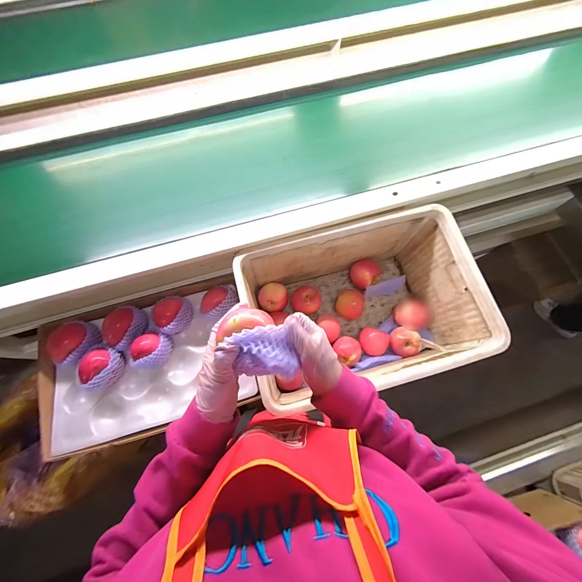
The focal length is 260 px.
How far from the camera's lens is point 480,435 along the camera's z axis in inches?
52.96

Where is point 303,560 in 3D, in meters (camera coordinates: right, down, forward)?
(0.009, 0.194, 0.190)

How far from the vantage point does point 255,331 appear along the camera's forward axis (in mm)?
332

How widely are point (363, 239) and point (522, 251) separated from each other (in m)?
1.047

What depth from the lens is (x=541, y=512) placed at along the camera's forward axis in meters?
0.669

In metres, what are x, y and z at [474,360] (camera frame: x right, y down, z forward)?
(0.362, 0.137, 0.522)

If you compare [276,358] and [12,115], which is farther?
[12,115]

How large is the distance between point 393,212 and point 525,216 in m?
0.758

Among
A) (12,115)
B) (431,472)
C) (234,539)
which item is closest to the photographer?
(234,539)

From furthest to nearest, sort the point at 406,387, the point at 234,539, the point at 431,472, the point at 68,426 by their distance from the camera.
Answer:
the point at 406,387
the point at 68,426
the point at 431,472
the point at 234,539

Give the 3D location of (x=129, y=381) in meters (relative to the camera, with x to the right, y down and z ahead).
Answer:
(-0.398, 0.223, 0.651)

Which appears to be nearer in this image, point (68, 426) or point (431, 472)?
point (431, 472)

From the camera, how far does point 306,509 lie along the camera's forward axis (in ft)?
0.726

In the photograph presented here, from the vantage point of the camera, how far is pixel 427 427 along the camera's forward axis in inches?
50.04

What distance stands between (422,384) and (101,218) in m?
1.706

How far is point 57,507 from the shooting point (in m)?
0.759

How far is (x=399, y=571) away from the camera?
0.178 meters

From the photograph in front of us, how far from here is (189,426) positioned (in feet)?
1.070

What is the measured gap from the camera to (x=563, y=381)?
1.341 meters

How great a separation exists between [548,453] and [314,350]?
1.019 m

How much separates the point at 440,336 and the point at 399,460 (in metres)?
0.510

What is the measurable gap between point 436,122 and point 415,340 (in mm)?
688

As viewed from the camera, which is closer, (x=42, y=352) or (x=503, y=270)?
(x=42, y=352)
